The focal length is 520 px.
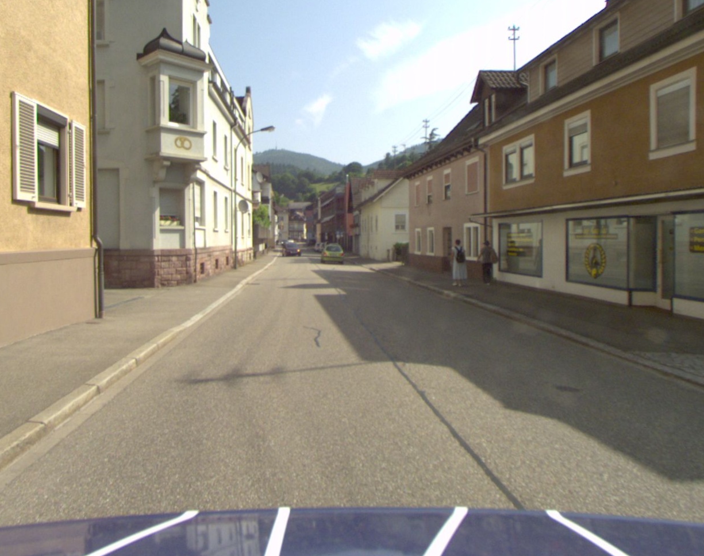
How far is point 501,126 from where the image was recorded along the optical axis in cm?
1862

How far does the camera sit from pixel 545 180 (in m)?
16.1

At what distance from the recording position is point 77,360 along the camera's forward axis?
6.75 meters

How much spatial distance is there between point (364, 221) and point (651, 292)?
142 ft

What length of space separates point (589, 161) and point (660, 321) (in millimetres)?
4515

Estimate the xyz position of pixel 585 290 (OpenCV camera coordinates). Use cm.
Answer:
(580, 27, 1432)

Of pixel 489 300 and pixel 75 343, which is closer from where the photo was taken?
pixel 75 343

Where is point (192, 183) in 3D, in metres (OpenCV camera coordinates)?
(-5.74, -3.34, 17.72)

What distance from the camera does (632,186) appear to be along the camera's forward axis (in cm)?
1235

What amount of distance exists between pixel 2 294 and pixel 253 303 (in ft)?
27.1

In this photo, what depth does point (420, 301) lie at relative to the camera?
16086 millimetres

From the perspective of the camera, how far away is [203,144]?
17.5 metres

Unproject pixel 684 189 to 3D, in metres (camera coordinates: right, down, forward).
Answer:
(6.25, -1.73, 10.92)

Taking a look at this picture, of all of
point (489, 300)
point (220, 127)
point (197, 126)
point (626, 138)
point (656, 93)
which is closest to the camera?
point (656, 93)

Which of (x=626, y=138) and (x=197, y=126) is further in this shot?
(x=197, y=126)

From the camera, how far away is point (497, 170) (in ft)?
63.8

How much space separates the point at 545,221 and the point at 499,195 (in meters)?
3.50

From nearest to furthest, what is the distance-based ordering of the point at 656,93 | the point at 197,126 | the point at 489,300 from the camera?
the point at 656,93 → the point at 489,300 → the point at 197,126

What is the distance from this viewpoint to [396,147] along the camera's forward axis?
62.9 m

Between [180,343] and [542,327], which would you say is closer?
[180,343]

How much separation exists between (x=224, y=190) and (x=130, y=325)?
17.0 m

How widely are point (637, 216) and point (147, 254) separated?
551 inches

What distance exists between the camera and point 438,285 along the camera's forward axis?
69.6 feet
